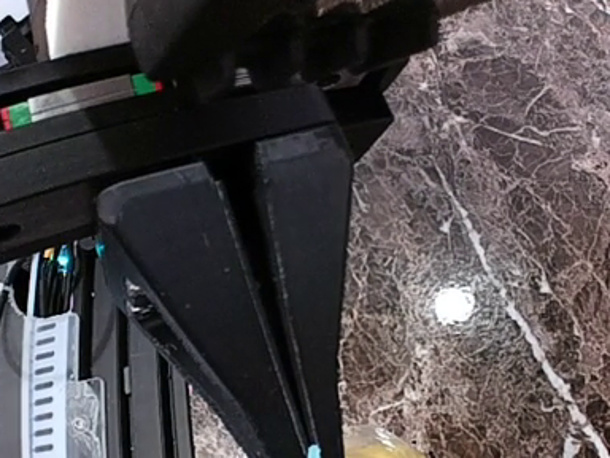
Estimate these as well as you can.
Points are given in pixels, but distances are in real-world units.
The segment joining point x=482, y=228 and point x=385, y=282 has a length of 0.069 m.
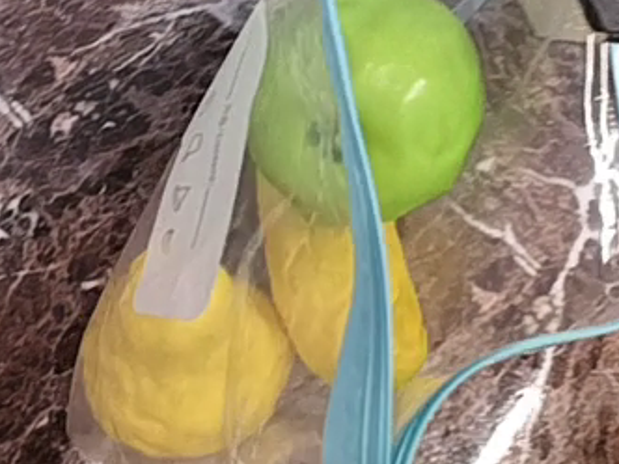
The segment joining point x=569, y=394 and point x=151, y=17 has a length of 0.297 m.
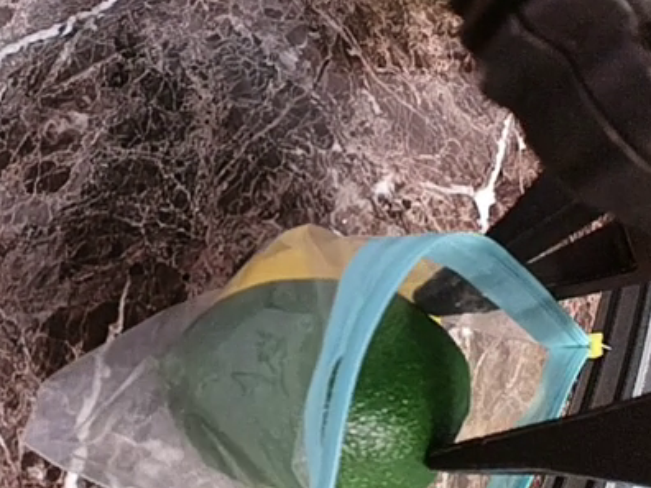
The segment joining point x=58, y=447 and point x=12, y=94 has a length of 0.146 m.
